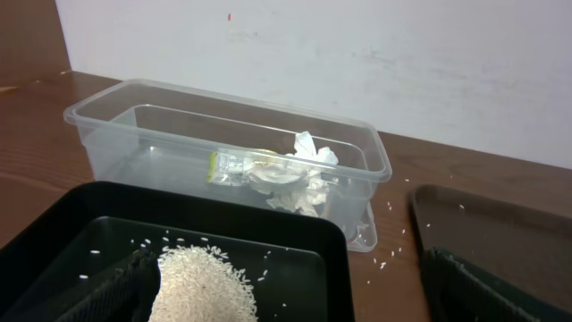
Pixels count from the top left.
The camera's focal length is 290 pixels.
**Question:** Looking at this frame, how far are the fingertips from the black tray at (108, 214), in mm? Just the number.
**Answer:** 278

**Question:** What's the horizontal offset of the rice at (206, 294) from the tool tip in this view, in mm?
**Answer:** left by 70

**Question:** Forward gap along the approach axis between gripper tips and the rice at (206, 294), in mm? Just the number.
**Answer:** 102

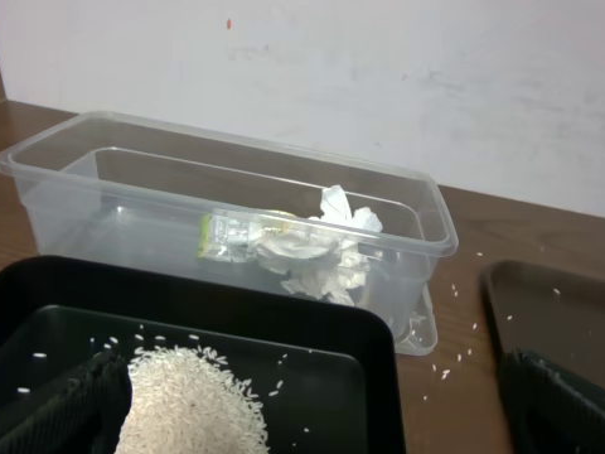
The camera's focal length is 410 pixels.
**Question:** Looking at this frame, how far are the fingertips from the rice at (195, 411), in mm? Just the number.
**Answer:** 188

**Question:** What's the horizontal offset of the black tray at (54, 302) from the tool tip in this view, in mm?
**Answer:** left by 189

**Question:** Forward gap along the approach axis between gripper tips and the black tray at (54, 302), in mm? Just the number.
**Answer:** 174

